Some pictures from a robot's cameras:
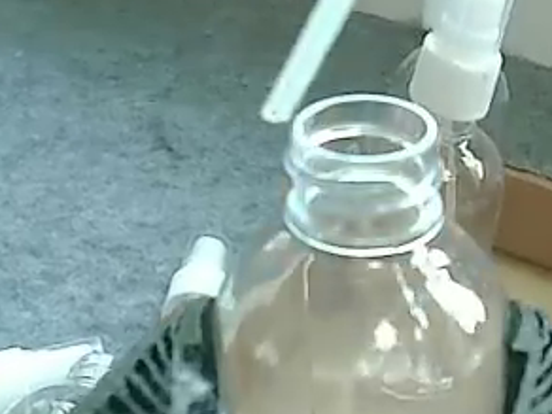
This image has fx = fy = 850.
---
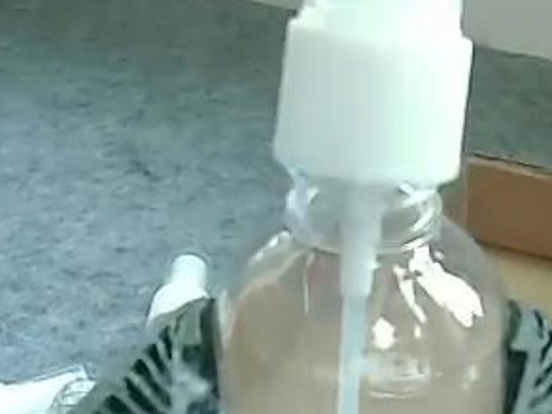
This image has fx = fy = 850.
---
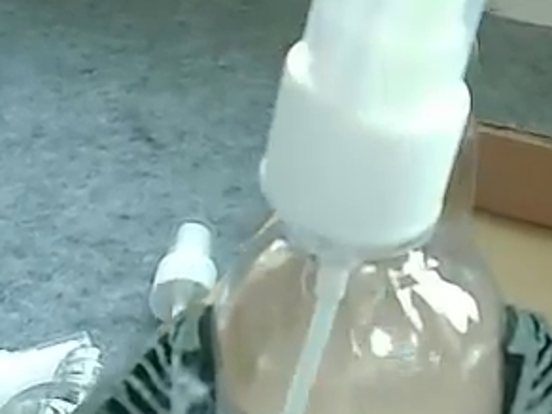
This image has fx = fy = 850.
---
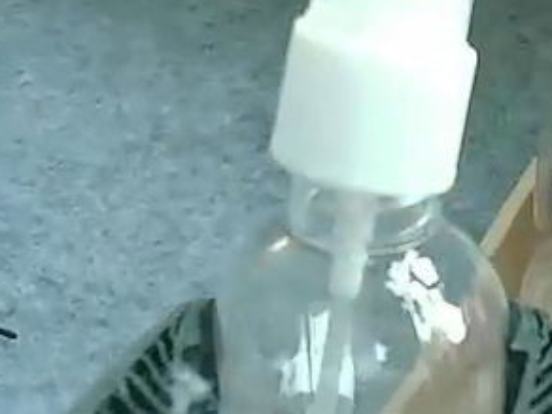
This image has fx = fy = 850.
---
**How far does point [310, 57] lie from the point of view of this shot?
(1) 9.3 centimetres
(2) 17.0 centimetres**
1

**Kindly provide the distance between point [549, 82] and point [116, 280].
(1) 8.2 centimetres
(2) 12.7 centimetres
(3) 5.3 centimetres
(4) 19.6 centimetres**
4

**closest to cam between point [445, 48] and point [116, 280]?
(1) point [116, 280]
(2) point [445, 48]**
2

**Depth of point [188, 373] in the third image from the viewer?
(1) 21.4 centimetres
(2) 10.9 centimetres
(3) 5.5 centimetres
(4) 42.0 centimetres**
2

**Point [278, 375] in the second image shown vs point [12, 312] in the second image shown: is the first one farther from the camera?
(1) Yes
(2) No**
2

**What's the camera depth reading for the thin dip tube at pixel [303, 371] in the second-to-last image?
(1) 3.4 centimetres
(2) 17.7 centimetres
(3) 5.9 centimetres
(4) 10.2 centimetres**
4

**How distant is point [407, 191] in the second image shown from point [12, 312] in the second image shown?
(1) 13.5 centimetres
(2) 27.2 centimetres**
2

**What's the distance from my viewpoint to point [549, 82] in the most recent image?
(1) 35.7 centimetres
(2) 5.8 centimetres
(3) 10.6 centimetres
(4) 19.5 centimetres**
1

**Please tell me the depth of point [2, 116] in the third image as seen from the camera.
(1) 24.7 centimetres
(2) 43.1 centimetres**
2

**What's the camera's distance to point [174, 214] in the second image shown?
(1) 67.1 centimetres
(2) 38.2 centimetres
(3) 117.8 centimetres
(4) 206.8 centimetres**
2

